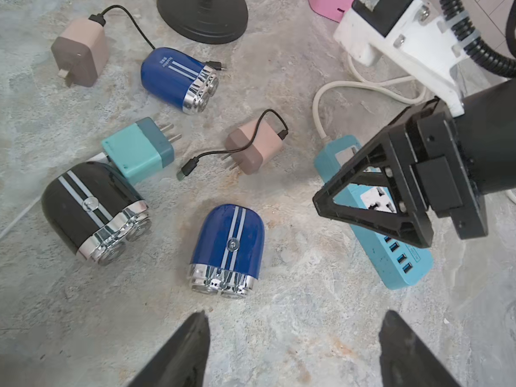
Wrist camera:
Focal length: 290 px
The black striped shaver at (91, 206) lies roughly 8 inches from the fingertips.
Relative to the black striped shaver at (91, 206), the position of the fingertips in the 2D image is lower.
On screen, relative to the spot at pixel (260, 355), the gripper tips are higher.
